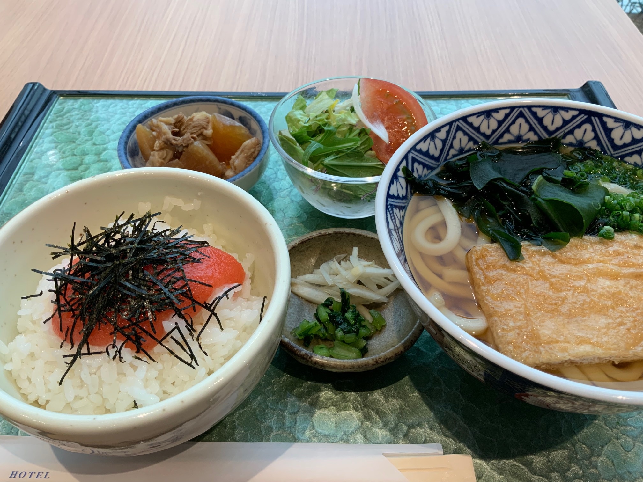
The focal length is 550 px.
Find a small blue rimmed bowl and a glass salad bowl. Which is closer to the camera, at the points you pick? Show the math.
Small blue rimmed bowl: pixel (189, 108), depth ≈ 41.9 cm
Glass salad bowl: pixel (319, 182), depth ≈ 34.0 cm
Comparison: 34.0 < 41.9
Closer: glass salad bowl
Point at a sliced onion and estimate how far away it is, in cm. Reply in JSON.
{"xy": [366, 121], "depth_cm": 37.6}
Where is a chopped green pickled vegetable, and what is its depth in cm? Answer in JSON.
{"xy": [339, 328], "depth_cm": 30.3}
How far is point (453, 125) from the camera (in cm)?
31.1
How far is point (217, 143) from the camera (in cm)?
39.1
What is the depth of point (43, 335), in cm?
25.7
